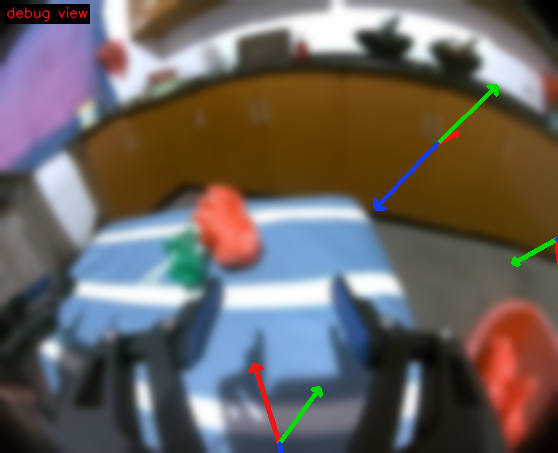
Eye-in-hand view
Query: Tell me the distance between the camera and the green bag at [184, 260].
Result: 22.9 cm
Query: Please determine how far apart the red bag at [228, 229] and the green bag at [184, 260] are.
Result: 6.4 cm
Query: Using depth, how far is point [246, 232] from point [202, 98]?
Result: 107.2 cm
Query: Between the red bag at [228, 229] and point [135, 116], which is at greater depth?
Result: Point [135, 116]
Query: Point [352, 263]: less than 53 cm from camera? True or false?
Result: True
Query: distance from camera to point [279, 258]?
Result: 26.1 cm
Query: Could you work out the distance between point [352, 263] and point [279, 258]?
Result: 8.9 cm
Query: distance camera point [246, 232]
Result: 24.0 cm
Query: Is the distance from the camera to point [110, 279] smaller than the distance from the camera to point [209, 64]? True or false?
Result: True
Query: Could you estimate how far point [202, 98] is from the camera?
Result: 95.8 cm
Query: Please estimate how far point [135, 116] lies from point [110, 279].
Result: 119.8 cm
